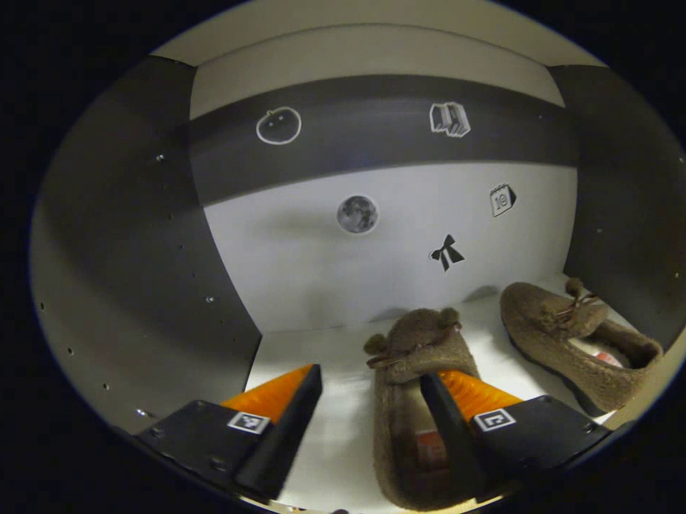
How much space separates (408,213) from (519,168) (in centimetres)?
15.0

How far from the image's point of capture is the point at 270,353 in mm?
257

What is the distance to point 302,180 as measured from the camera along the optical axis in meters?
0.199

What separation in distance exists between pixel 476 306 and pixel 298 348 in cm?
23.9

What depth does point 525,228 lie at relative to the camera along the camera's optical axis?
21.6 centimetres

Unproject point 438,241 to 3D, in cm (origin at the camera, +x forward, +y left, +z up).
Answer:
(22.8, -10.2, 1.9)

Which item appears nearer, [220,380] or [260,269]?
[220,380]

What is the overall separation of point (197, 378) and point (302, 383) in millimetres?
108

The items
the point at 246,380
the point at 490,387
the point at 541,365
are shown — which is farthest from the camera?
the point at 246,380

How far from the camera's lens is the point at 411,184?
0.200 metres

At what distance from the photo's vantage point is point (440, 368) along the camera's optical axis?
12.0 centimetres

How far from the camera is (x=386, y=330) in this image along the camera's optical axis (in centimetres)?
25.9

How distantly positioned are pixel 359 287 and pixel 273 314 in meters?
0.120

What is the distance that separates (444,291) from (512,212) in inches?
5.55

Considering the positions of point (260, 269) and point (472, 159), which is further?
point (260, 269)

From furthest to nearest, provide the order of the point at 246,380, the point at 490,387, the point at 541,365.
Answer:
the point at 246,380
the point at 541,365
the point at 490,387

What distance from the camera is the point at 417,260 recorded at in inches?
9.39

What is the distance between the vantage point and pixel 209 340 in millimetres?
179

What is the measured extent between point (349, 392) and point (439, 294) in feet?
0.551

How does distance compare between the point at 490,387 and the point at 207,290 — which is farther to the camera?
the point at 207,290

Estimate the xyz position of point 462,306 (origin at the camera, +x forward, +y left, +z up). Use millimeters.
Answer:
(265, -157, -75)

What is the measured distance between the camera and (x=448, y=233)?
0.224m

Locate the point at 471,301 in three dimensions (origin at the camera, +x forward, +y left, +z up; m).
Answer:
(0.269, -0.172, -0.069)
